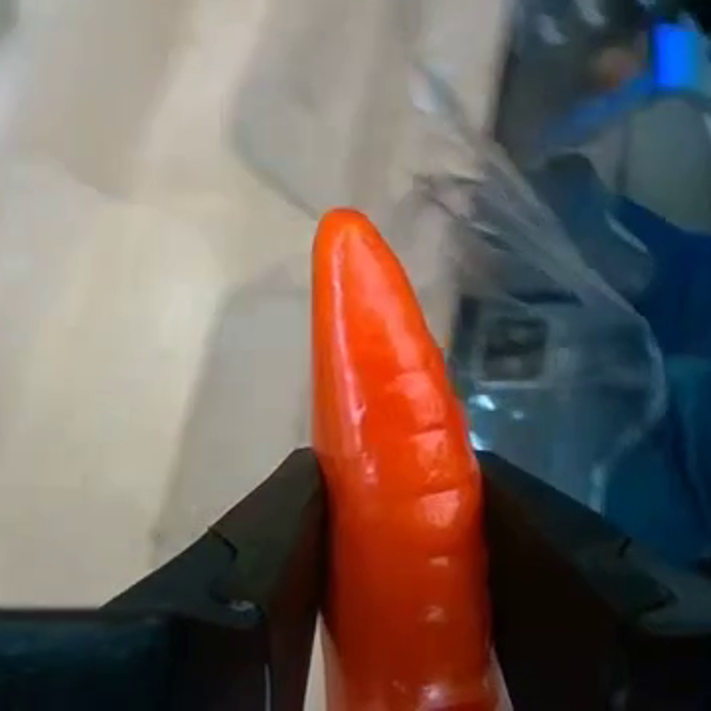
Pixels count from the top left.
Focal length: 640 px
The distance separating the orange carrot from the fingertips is 2.5 centimeters.
